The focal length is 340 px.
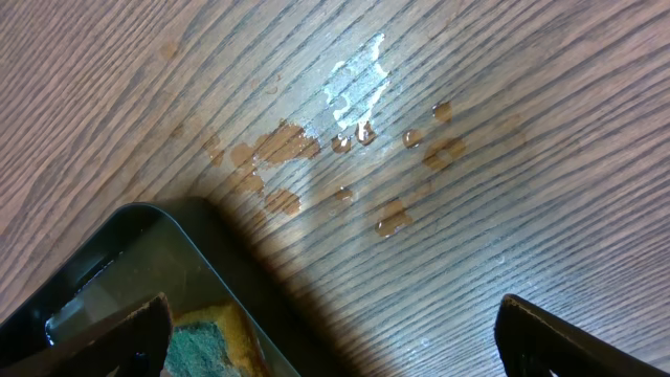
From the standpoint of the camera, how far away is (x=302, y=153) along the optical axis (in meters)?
0.182

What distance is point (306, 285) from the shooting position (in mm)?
198

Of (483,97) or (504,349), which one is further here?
(483,97)

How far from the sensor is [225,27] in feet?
0.577

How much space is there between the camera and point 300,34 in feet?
0.554

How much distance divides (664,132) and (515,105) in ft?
0.206

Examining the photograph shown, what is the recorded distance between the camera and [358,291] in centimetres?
19.3

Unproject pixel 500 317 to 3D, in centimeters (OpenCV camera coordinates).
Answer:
(4.6, 3.6, 9.3)

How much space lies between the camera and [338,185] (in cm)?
18.2

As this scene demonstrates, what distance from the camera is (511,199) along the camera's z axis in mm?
166

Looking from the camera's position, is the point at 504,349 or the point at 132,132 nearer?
the point at 504,349

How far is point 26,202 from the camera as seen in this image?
0.741ft

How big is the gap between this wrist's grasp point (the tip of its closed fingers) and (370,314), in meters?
0.109

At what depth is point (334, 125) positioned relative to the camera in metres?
0.175

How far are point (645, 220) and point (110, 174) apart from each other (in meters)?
0.288

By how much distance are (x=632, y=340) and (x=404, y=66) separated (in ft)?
0.585

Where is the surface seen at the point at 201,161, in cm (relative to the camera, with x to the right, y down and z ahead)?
(-7.5, -1.5, 19.5)

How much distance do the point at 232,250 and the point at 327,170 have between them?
0.070m

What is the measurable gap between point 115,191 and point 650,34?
28.5 cm

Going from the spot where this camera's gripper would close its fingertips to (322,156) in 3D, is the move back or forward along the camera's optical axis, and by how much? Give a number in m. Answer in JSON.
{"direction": "forward", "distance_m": 0.085}

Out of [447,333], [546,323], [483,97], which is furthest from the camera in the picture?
[447,333]

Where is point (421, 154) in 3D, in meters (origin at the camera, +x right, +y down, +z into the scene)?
(0.045, -0.016, 0.170)

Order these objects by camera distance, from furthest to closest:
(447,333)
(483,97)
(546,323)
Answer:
(447,333), (483,97), (546,323)

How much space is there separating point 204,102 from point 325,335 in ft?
0.499

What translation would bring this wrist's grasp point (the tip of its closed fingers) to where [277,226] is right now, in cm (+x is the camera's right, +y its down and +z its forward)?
(-3.1, -1.2, 9.9)

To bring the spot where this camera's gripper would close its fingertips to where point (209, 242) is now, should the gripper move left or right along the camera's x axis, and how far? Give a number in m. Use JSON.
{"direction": "left", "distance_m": 0.065}

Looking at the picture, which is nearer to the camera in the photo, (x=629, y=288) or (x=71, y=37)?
(x=629, y=288)
